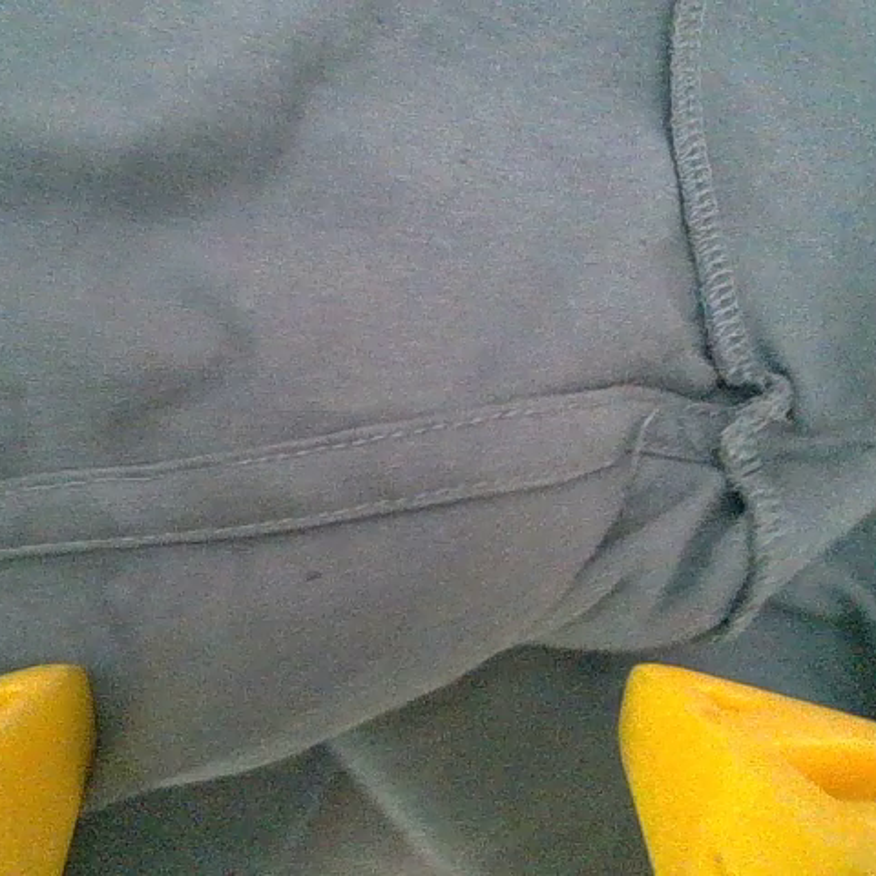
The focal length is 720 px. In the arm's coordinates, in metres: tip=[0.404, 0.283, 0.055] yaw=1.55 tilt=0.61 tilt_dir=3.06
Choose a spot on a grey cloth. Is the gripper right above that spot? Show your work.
Grey cloth: pixel (272, 364)
Where the gripper would land: (355, 685)
Error right in the image ≈ -0.012 m
Error up in the image ≈ 0.047 m
Image right, in the arm's axes = (cos(yaw), sin(yaw)) = (cos(1.55), sin(1.55)) = (0.021, 1.000)
Image up, in the arm's axes = (-sin(yaw), cos(yaw)) = (-1.000, 0.021)
Move = error right × image right + error up × image up = -0.012 × (0.021, 1.000) + 0.047 × (-1.000, 0.021) = (-0.047, -0.011) m
Goal = tip + move = (0.404, 0.283) + (-0.047, -0.011) = (0.357, 0.272) m
Distance to move = √((-0.047)² + (-0.011)²) = 0.048 m
Lined up (within 0.02 m)? 0.048 ≥ 0.02, so no
